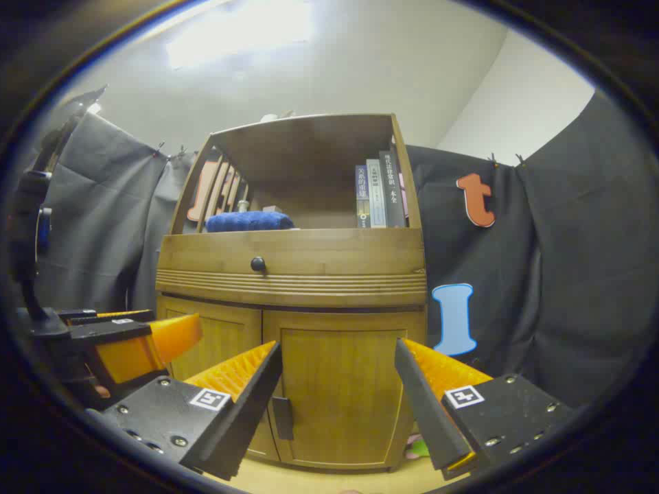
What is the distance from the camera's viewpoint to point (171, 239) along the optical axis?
1.333ft

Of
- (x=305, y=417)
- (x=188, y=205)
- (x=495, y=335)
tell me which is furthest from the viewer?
(x=495, y=335)

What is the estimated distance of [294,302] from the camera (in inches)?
13.43

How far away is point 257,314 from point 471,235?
0.860 metres

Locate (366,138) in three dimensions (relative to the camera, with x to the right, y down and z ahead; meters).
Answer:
(0.113, -0.381, 0.599)

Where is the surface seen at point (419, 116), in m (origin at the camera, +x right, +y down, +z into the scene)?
(1.178, -1.980, 2.270)

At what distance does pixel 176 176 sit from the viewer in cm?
84.2

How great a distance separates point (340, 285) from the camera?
0.345m

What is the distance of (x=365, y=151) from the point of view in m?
0.651

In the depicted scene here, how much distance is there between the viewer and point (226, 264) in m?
0.378

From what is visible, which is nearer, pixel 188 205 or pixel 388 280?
pixel 388 280

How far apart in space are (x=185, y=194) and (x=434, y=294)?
0.891 meters

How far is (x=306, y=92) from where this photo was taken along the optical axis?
161.4 centimetres

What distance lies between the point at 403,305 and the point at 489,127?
2.301 metres

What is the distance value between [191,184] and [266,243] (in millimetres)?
358

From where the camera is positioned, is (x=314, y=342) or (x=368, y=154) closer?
(x=314, y=342)

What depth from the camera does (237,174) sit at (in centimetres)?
74.6

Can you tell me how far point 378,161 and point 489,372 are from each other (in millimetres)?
984

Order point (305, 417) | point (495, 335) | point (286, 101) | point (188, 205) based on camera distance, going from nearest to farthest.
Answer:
point (305, 417)
point (188, 205)
point (495, 335)
point (286, 101)

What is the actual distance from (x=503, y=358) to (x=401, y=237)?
0.809 meters

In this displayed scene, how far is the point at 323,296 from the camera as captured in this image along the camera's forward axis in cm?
34.1

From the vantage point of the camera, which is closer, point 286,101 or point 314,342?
point 314,342

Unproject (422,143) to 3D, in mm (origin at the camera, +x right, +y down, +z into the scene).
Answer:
(1379, -1775, 2760)
